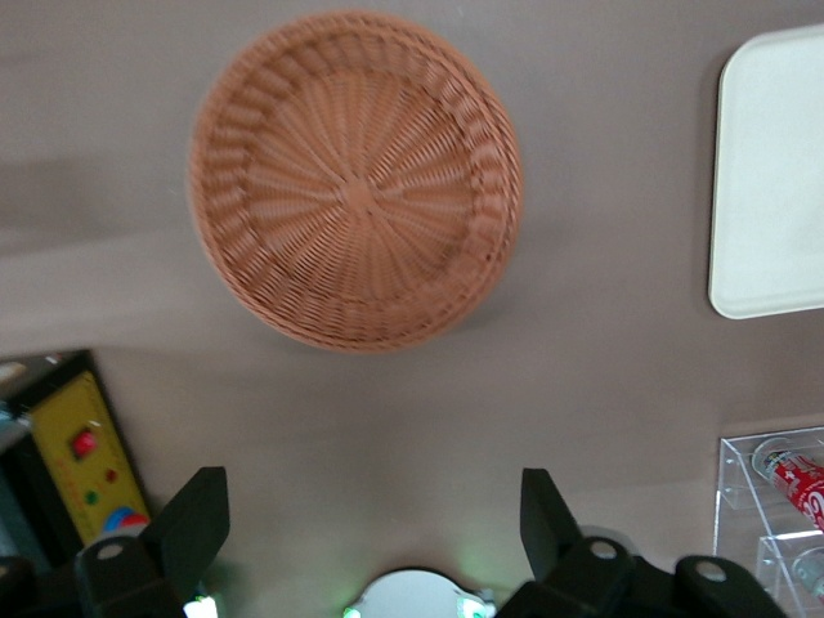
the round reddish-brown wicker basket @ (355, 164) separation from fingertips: 37.1 cm
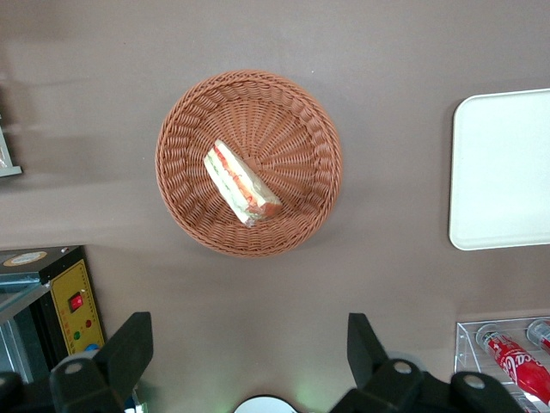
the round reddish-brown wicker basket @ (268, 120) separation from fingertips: 43.4 cm
